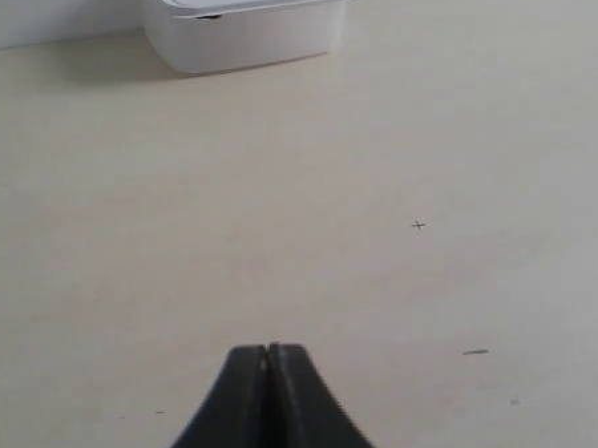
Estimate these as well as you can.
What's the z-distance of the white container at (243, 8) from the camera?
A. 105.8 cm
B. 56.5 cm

B

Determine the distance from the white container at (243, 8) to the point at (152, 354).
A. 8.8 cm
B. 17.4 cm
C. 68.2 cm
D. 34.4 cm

D

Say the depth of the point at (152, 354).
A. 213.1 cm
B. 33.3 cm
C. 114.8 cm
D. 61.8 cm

B

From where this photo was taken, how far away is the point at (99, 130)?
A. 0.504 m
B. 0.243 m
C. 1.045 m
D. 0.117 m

A

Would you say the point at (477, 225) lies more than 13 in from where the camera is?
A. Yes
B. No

A

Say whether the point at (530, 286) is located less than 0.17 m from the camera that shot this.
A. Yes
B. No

B

